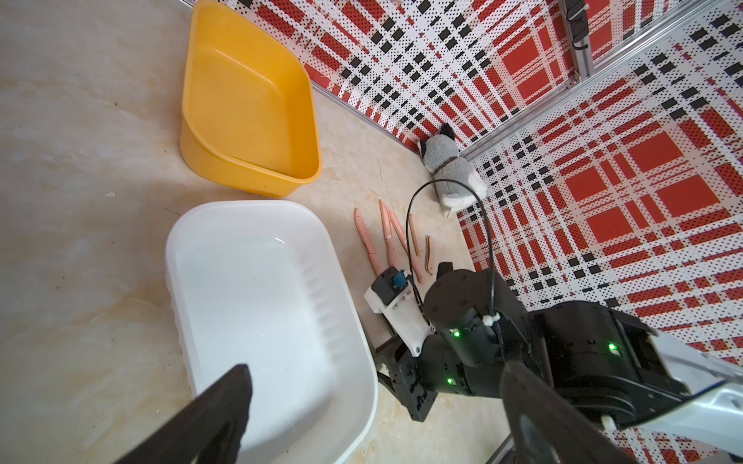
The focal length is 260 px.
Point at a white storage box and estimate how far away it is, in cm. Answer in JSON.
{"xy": [264, 308], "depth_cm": 29.8}
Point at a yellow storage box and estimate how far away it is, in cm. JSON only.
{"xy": [249, 126], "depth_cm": 38.2}
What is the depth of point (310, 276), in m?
0.341
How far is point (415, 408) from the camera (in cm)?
27.9
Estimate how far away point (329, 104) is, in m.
0.565
